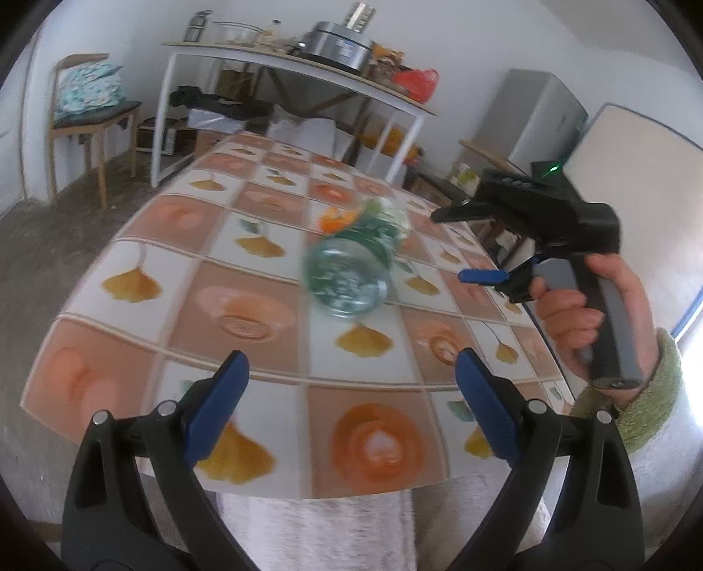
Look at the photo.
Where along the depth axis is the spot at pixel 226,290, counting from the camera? 20.2 cm
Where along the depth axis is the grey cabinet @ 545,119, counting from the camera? 138.8 cm
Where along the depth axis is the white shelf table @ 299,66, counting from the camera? 77.2 cm
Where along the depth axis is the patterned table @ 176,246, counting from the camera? 20.9 cm
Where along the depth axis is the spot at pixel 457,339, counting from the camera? 27.6 cm
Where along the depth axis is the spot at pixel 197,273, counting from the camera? 20.0 cm
